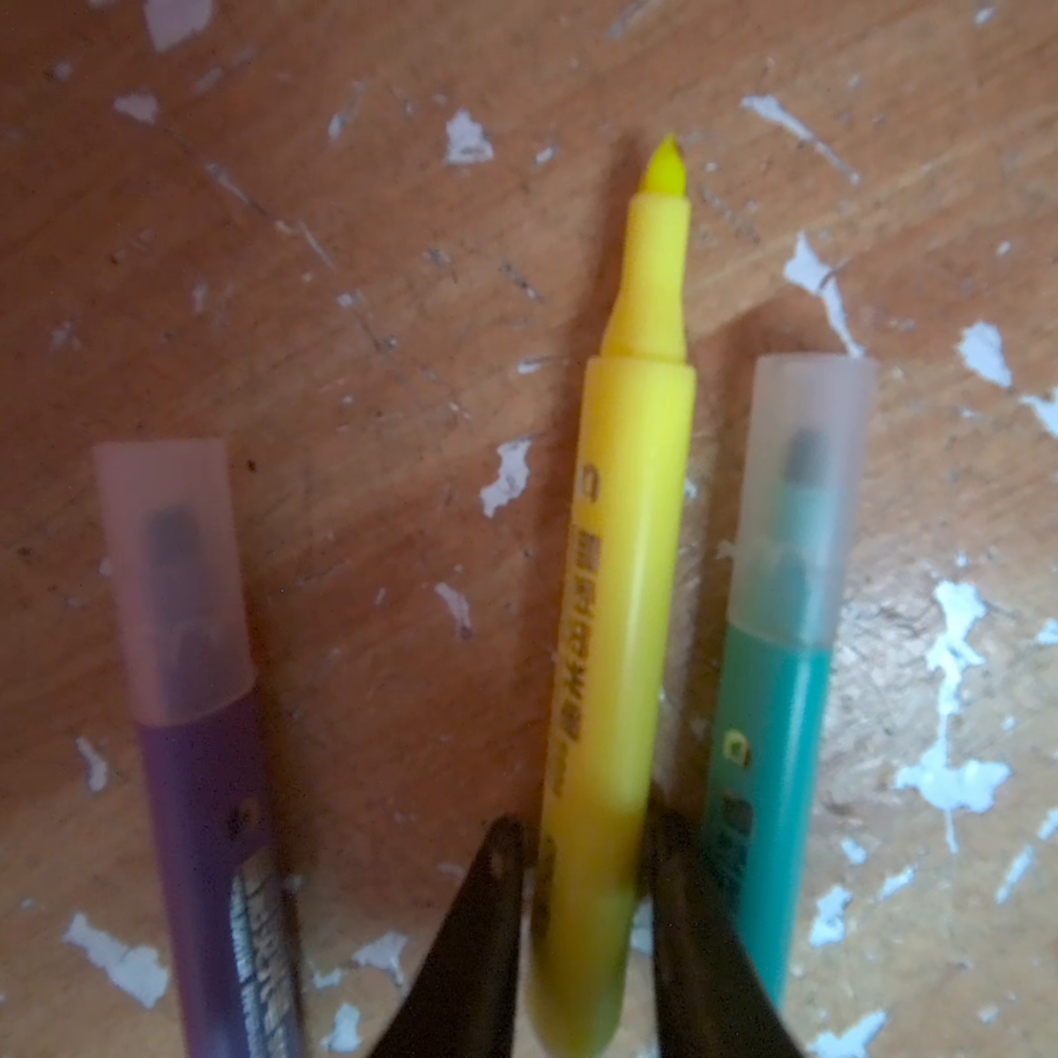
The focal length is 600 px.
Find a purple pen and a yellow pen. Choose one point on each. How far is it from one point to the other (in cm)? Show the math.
Purple pen: at (217, 823), depth ~ 8.5 cm
Yellow pen: at (624, 594), depth ~ 7.8 cm
Difference in the image plane ~ 6.6 cm
Depth difference = 8.5 - 7.8 = 0.7 cm
Total distance = sqrt(difference in the image plane**2 + depth difference**2) = sqrt(6.6**2 + 0.7**2) = 6.6 cm
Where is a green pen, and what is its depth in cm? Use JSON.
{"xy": [770, 731], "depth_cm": 8.1}
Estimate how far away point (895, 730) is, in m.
0.095
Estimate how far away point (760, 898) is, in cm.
8.3
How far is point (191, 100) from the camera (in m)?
0.083
